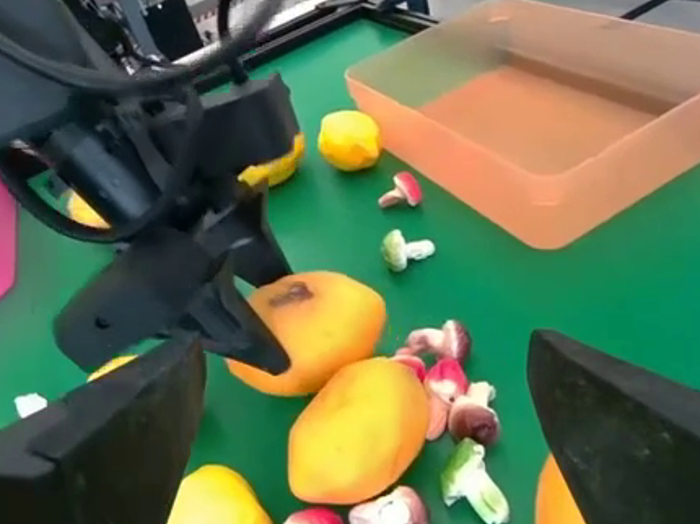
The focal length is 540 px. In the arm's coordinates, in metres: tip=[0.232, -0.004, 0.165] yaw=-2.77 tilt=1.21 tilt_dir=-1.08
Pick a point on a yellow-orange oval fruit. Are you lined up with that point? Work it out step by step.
Yellow-orange oval fruit: pixel (358, 430)
Going straight down, the gripper lands: below the image
Error right in the image ≈ -0.032 m
Error up in the image ≈ 0.059 m
Image right, in the arm's axes = (cos(yaw), sin(yaw)) = (cos(-2.77), sin(-2.77)) = (-0.932, -0.363)
Image up, in the arm's axes = (-sin(yaw), cos(yaw)) = (0.363, -0.932)
Move = error right * image right + error up * image up = -0.032 * (-0.932, -0.363) + 0.059 * (0.363, -0.932) = (0.051, -0.043) m
Goal = tip + move = (0.232, -0.004) + (0.051, -0.043) = (0.283, -0.047) m
Length of the move = sqrt(0.051^2 + (-0.043)^2) = 0.067 m
Lined up (within 0.02 m)? 0.067 >= 0.02, so no
